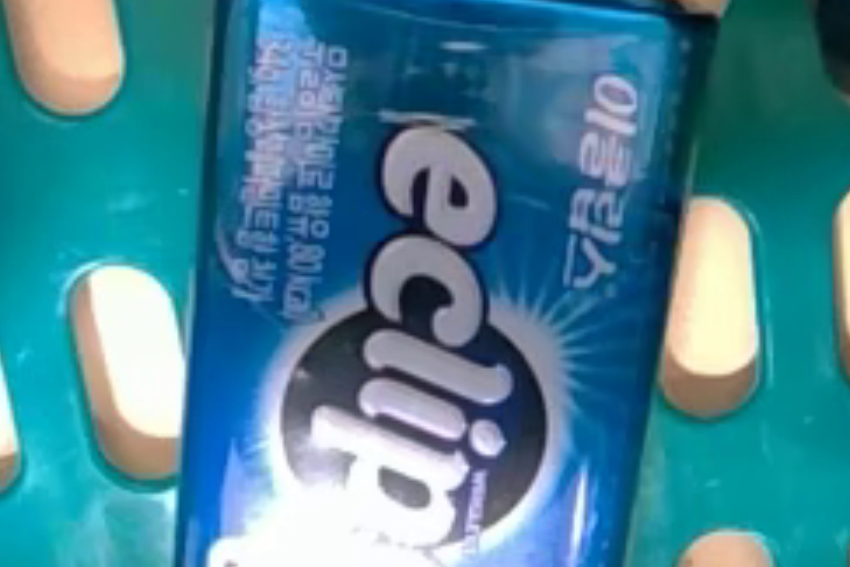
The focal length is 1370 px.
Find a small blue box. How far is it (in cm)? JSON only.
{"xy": [445, 169], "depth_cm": 11.0}
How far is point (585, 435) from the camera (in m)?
0.115
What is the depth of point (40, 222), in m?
0.131
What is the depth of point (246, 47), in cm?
10.8
